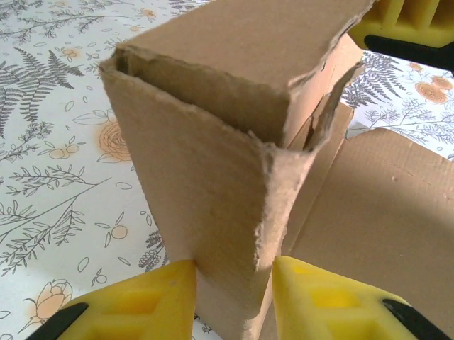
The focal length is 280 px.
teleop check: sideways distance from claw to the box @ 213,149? From here, 0.5 centimetres to the left.
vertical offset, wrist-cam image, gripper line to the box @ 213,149 Go 5.3 centimetres up.
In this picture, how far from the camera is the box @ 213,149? Estimated at 5.0 centimetres.
